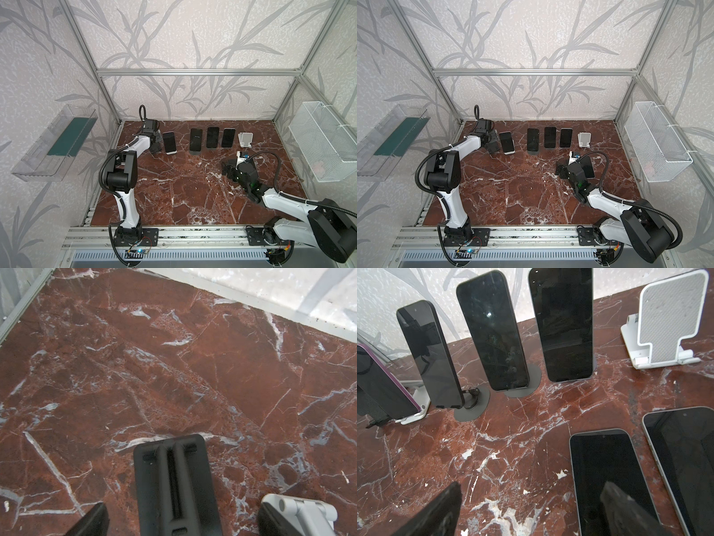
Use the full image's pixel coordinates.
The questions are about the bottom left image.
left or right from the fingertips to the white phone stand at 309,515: right
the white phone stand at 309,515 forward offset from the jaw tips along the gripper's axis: 3 cm
